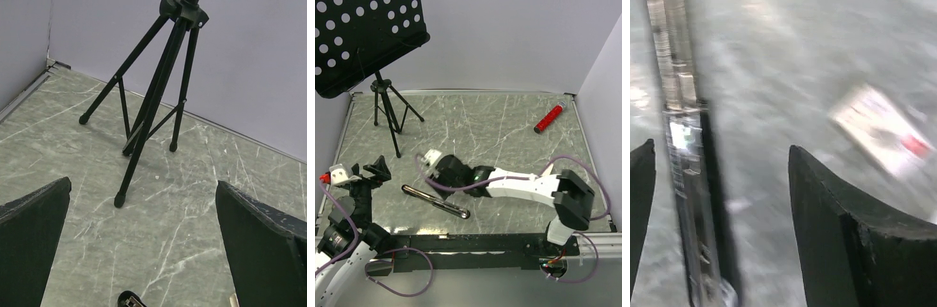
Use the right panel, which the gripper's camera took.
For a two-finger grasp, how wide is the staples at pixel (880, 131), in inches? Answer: 1.3 in
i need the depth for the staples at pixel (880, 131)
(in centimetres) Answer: 23.1 cm
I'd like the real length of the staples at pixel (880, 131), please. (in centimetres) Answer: 6.0 cm
